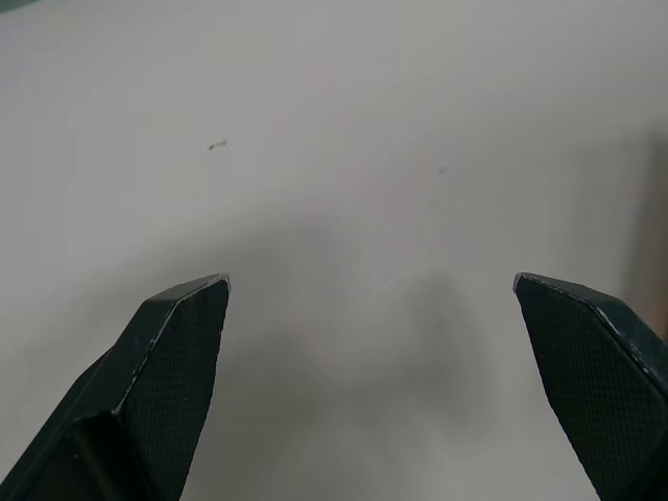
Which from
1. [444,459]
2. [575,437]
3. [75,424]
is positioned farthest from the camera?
[444,459]

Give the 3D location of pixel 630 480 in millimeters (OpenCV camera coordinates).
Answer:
(44, 34, 61)

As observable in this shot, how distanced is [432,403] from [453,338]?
0.022 meters

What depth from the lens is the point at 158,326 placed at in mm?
67

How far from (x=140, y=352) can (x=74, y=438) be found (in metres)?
0.014

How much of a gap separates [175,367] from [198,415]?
0.047ft

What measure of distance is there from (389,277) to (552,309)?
7.0 centimetres

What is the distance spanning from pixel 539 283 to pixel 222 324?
0.233 ft

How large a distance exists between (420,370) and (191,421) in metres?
0.073

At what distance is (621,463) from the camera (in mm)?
63

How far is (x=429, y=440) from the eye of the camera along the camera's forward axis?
0.368 ft

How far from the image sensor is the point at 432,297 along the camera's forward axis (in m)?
0.141

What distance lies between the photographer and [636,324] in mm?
68

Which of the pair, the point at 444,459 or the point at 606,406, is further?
the point at 444,459

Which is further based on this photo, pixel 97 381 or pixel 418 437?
pixel 418 437

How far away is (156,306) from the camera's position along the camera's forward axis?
72mm

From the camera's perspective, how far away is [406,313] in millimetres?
140

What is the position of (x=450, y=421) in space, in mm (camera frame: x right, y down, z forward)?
(31, 46, 113)

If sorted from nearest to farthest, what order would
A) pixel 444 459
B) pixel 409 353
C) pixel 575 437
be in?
pixel 575 437 → pixel 444 459 → pixel 409 353

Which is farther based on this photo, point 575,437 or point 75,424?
point 575,437

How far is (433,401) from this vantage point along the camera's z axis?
11.9 cm

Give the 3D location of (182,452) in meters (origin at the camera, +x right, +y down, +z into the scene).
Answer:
(-0.026, 0.034, 0.071)

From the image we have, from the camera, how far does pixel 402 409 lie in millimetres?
120
